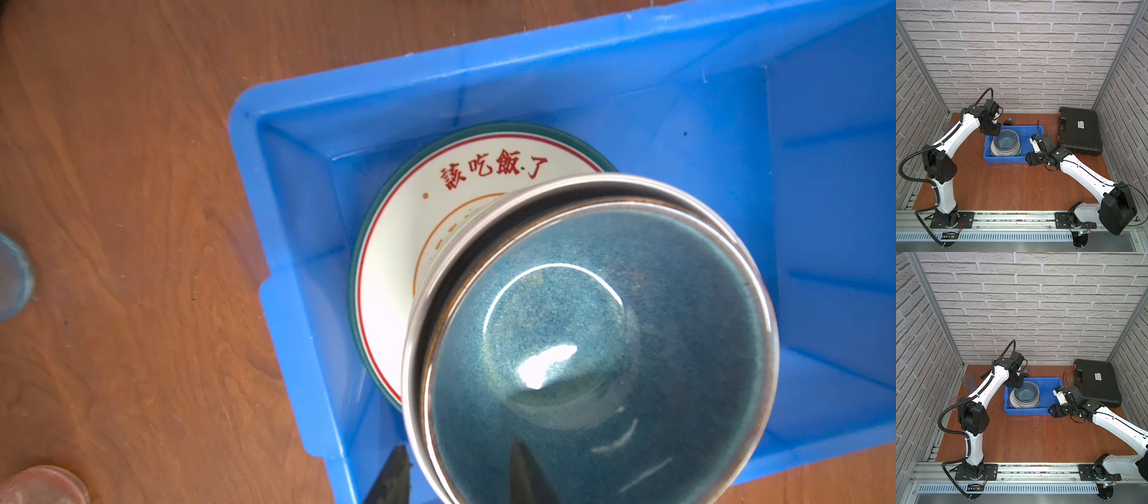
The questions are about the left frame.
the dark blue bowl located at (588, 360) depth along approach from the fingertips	8.6 cm
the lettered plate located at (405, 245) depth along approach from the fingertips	14.1 cm
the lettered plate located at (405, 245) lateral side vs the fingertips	left
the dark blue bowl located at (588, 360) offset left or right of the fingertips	right: 7.3 cm
